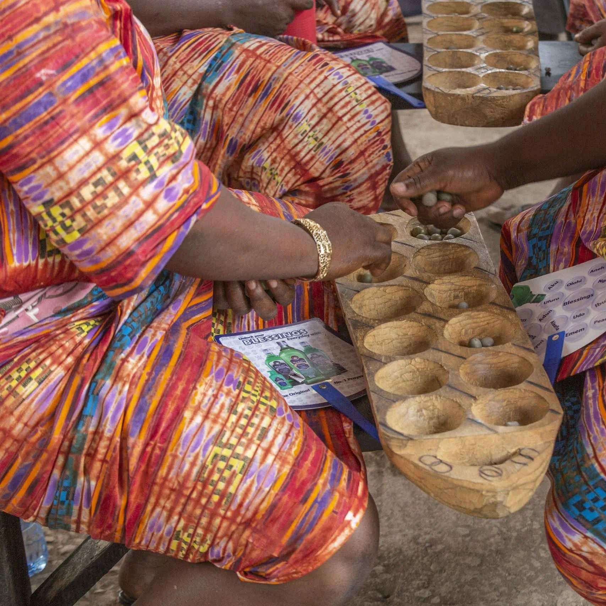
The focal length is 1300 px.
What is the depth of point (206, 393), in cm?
124.5
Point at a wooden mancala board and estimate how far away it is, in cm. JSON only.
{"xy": [449, 380], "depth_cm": 131.6}
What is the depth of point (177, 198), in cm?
115.9
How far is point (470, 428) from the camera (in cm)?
124.2
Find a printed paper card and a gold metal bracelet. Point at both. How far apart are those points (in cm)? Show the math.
Printed paper card: pixel (572, 304), depth ~ 147.9 cm
Gold metal bracelet: pixel (319, 246), depth ~ 132.6 cm
Difference in the image plane ~ 27.8 cm
Depth difference = 147.9 - 132.6 = 15.3 cm
Distance = sqrt(difference in the image plane**2 + depth difference**2) = sqrt(27.8**2 + 15.3**2) = 31.7 cm
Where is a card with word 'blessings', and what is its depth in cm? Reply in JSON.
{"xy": [301, 360], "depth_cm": 142.5}
